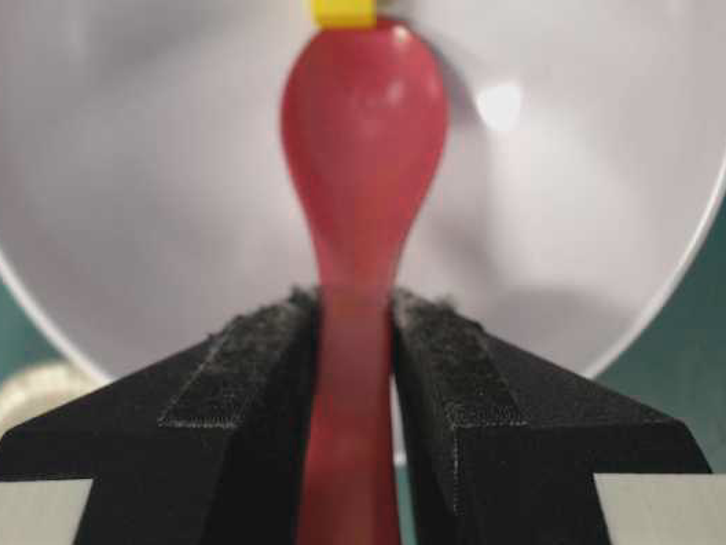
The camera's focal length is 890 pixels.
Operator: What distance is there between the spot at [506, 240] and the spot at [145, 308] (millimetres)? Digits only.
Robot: 88
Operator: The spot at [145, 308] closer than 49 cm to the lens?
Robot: yes
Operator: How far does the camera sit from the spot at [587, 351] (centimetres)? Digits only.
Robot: 17.8
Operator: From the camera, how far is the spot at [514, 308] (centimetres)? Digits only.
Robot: 20.0
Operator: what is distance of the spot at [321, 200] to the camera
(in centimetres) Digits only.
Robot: 17.9
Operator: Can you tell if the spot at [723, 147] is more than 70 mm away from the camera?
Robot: yes
